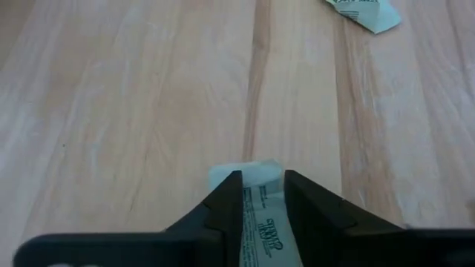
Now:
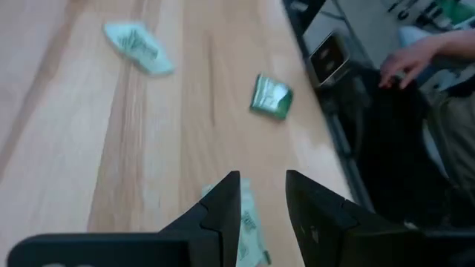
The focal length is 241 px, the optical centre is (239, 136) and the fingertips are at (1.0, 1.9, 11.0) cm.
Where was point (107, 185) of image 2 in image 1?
[353, 184]
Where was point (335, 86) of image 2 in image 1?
out of view
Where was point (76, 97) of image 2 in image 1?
[295, 72]
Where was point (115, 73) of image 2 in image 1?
[329, 39]
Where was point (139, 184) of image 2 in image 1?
[391, 186]
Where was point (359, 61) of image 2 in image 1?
out of view
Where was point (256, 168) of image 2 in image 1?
out of view
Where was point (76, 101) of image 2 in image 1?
[296, 77]
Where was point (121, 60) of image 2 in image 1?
[332, 20]
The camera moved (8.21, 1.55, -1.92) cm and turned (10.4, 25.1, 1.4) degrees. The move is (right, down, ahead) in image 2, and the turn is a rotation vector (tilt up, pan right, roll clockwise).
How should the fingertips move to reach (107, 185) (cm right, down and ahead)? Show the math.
Same point in image 1: (353, 184)
Lens distortion: small
With the camera's turn undone = (353, 184) rotated by (-10.4, -25.1, -1.4) degrees = (244, 223)
Disparity in x = 244 - 107 = 137 px
Pixels from centre = 244 - 239 = 5 px
Depth = (focal length * move right - pixels from centre * move ahead) / disparity = (241 * 8.21 - 5 * (-1.92)) / 137 = (1978.61 - (-9.6)) / 137 = 1988.21 / 137 = 14.5 cm
Right of the camera = (x - centre x) * depth / focal length = (107 - 239) * 14.5 / 241 = -7.9 cm
Down from the camera = (y - centre y) * depth / focal length = (185 - 136) * 14.5 / 241 = 2.9 cm
Offset = (right, down, depth) - fingertips = (-7.9, 2.9, 14.5) - (1.0, 1.9, 11.0) = (-8.9, 1.0, 3.5) cm
Between the fingers? no
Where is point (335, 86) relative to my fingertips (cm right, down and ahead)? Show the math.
Same point in image 1: out of view, so can't triangulate
Depth by eye ≈ 25.5 cm
Right of the camera = (x - centre x) * depth / focal length = (335 - 239) * 25.5 / 241 = 10.2 cm
Down from the camera = (y - centre y) * depth / focal length = (86 - 136) * 25.5 / 241 = -5.3 cm
Offset = (right, down, depth) - fingertips = (10.2, -5.3, 25.5) - (1.0, 1.9, 11.0) = (9.2, -7.2, 14.5) cm
Between the fingers? no
